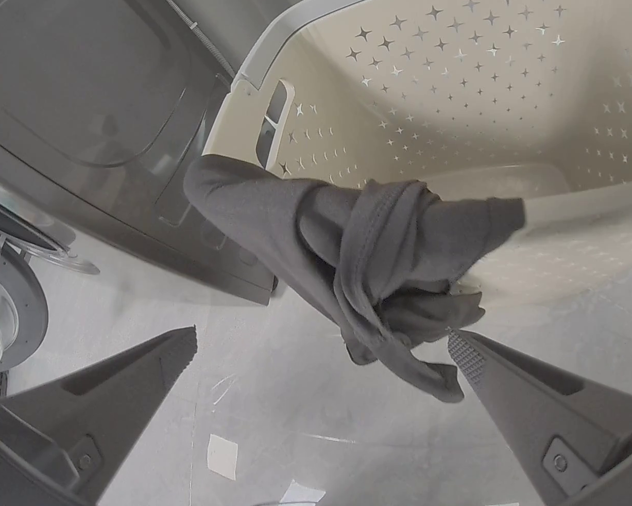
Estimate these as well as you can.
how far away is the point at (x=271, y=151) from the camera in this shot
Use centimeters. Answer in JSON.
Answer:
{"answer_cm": 23.5}
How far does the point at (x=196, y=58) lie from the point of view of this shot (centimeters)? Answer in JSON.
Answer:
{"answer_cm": 36.3}
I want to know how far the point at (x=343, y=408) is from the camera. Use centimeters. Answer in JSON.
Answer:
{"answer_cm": 41.2}
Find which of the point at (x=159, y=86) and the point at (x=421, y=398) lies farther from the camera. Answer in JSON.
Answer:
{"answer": "point at (x=421, y=398)"}
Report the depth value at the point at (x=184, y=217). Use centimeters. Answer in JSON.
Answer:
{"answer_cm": 35.0}
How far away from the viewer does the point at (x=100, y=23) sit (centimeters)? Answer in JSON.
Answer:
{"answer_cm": 20.2}
